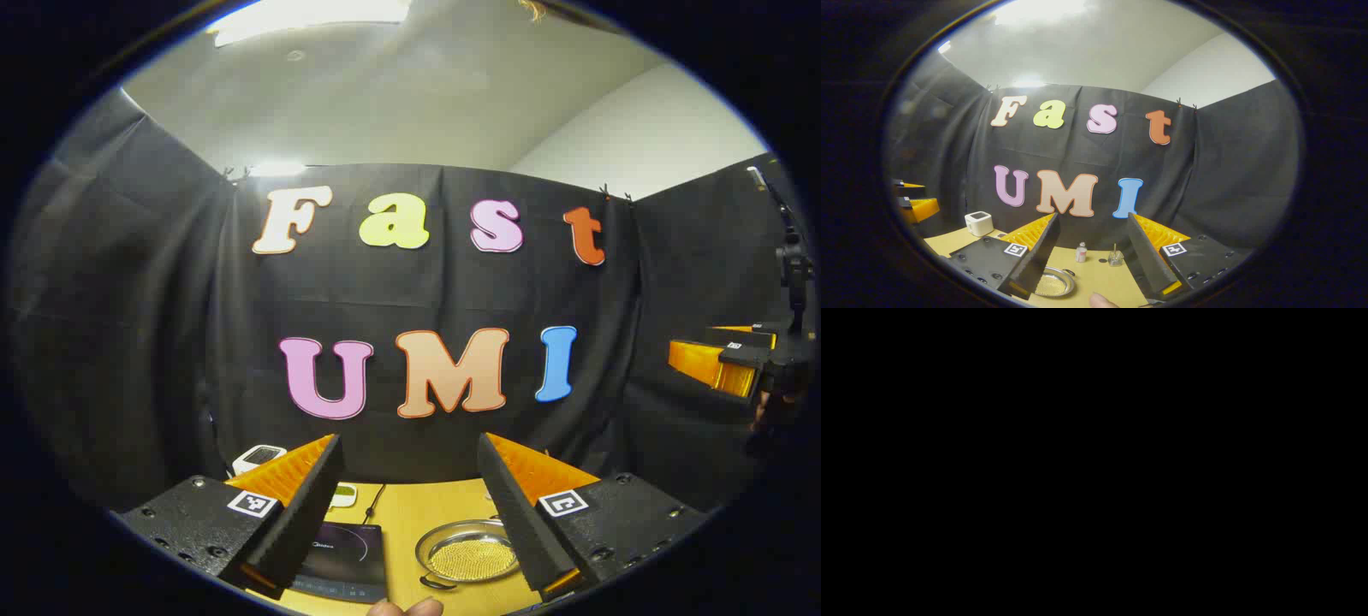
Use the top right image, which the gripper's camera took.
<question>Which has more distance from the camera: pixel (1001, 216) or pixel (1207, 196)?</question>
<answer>pixel (1001, 216)</answer>
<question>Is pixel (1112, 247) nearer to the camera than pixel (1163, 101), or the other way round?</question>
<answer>pixel (1112, 247)</answer>
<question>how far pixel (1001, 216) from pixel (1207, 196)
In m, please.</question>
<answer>approx. 1.393 metres</answer>
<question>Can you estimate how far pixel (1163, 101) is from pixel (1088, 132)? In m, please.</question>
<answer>approx. 0.688 metres</answer>
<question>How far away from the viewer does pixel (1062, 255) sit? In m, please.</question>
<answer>approx. 0.670 metres</answer>
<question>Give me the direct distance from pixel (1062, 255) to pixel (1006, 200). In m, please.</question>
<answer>approx. 0.569 metres</answer>
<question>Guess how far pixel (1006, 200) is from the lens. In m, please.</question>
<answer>approx. 0.755 metres</answer>
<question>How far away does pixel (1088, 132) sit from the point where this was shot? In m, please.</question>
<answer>approx. 0.847 metres</answer>
